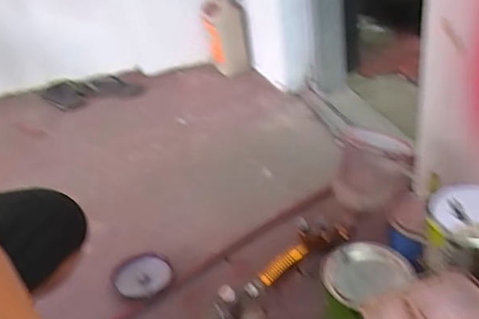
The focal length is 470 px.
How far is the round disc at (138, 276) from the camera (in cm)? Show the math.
Edge pixels: (110, 276), (173, 276)
True size ≈ 10.8 cm
Size in the image = 173 - 110 = 63 px
Depth = focal length · true size / size in the image = 470 · 10.8 / 63 = 80.6 cm
